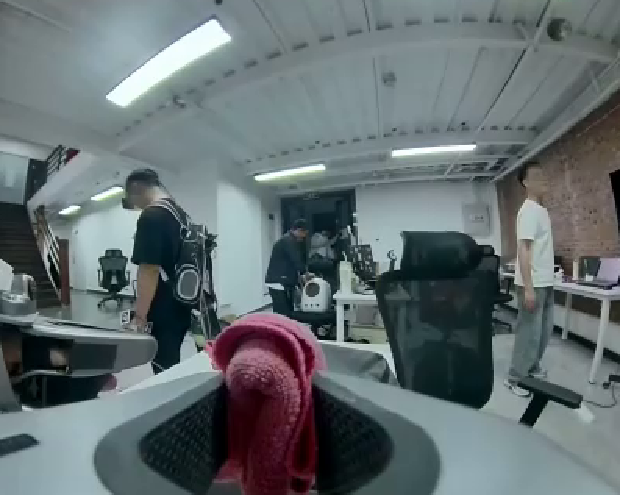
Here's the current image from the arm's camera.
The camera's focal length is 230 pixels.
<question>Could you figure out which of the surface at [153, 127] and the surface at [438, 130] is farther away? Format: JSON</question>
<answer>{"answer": "surface at [438, 130]"}</answer>
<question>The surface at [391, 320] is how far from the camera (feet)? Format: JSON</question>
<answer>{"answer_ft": 2.5}</answer>
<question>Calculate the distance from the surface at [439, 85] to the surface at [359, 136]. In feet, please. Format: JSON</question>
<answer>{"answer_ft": 4.7}</answer>
